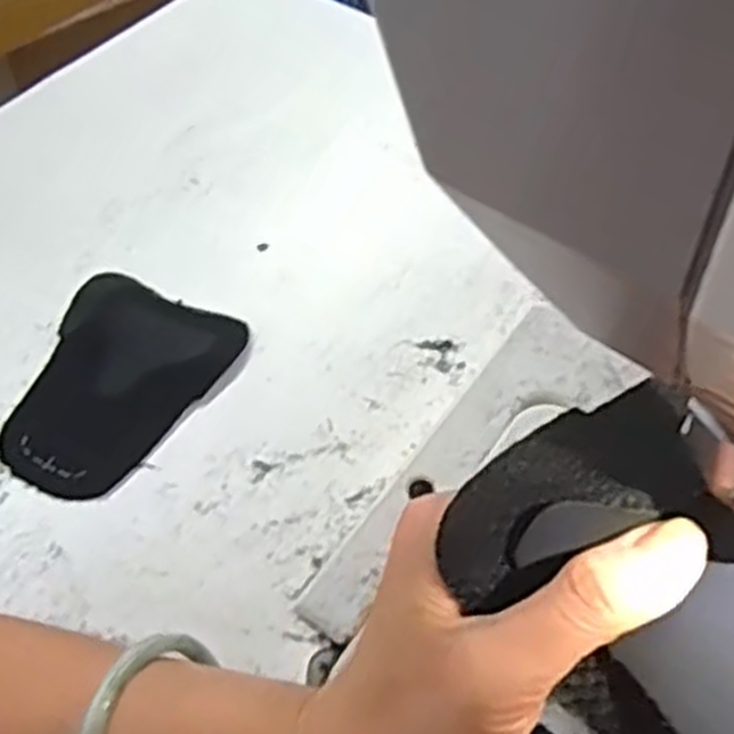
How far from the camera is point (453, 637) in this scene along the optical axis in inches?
8.86

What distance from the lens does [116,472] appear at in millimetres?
454

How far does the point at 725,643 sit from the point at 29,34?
70.5 centimetres

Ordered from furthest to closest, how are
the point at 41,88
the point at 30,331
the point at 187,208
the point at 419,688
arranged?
the point at 41,88 → the point at 187,208 → the point at 30,331 → the point at 419,688

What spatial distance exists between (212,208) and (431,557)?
369 millimetres

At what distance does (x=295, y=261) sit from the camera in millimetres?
535

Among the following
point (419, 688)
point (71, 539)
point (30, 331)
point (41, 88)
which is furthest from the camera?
point (41, 88)

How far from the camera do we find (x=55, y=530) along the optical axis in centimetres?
43.9

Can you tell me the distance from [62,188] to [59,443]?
0.600 ft

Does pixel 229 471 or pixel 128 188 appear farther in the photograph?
pixel 128 188

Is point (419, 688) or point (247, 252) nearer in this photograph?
point (419, 688)

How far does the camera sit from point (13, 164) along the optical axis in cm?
56.3

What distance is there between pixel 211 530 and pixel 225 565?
0.019m

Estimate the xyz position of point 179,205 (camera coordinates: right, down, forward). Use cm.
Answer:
(-11.8, -10.2, 55.4)

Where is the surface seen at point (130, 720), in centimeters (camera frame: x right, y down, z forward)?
(-7.1, 10.4, 28.2)

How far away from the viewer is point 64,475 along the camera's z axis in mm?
451

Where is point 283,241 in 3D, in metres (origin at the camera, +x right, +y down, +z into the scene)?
(-0.052, -0.078, 0.543)

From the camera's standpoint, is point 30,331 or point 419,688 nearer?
point 419,688

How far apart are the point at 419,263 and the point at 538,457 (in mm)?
313

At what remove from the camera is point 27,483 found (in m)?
0.452

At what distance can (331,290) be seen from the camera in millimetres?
523

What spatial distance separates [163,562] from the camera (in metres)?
0.429

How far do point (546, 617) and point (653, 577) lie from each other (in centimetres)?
2.8
